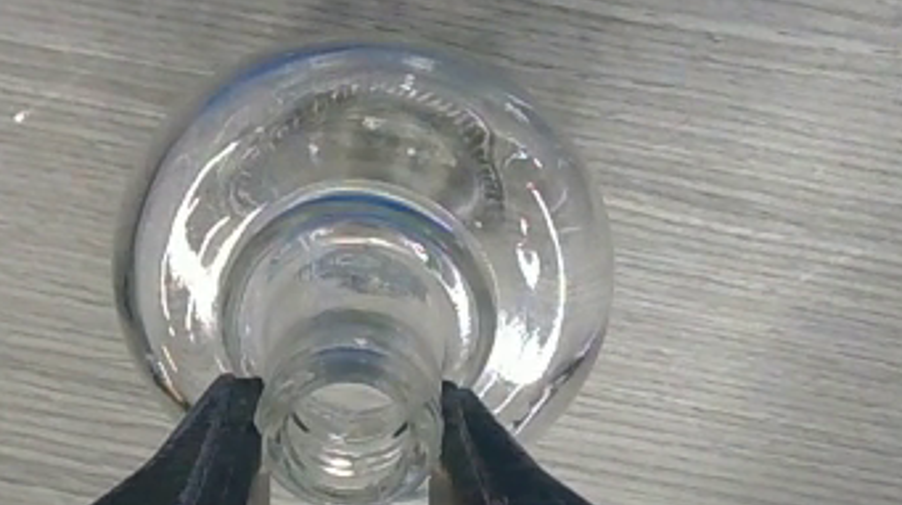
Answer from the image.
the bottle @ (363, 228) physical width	73 millimeters
